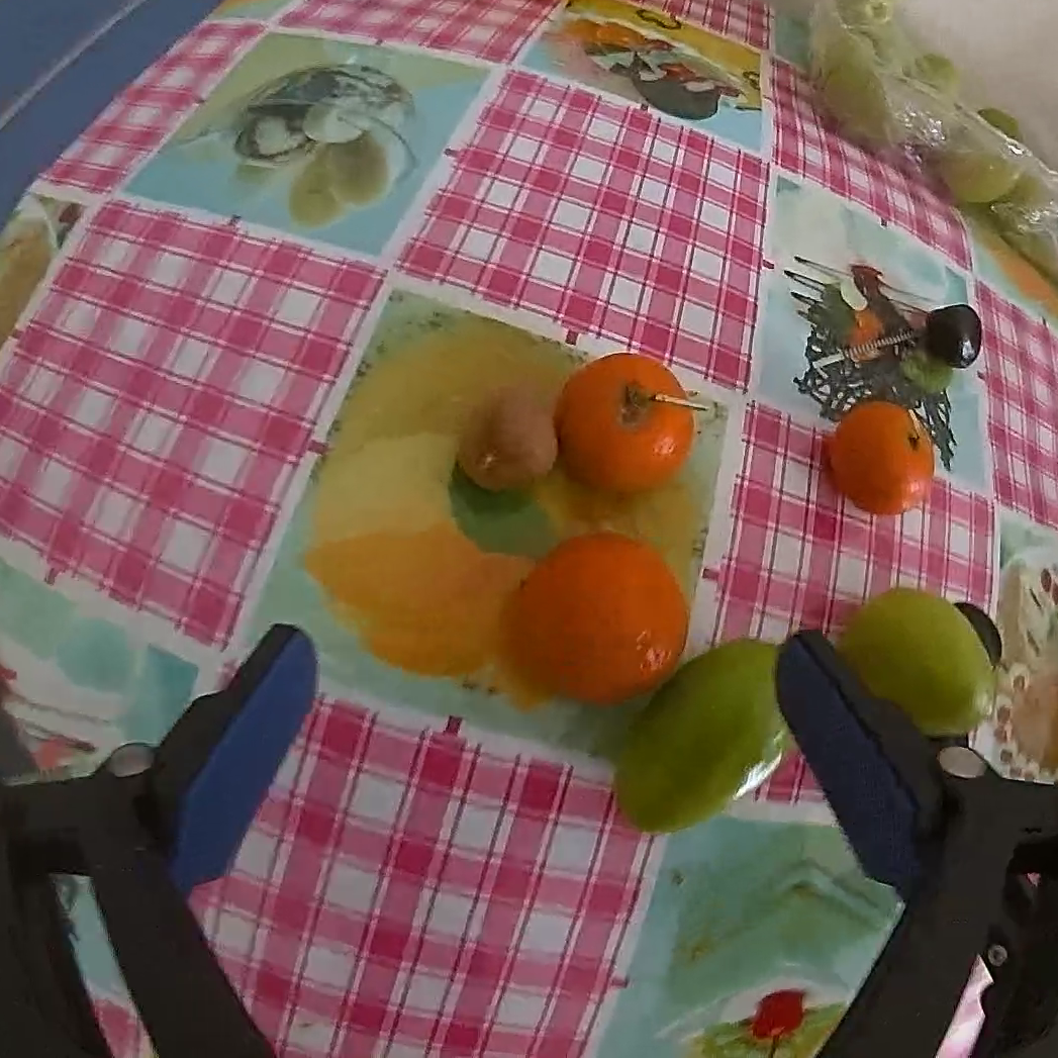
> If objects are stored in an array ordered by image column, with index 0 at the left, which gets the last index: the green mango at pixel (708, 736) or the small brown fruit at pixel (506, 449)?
the green mango
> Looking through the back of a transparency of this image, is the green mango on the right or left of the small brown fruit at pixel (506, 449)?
left
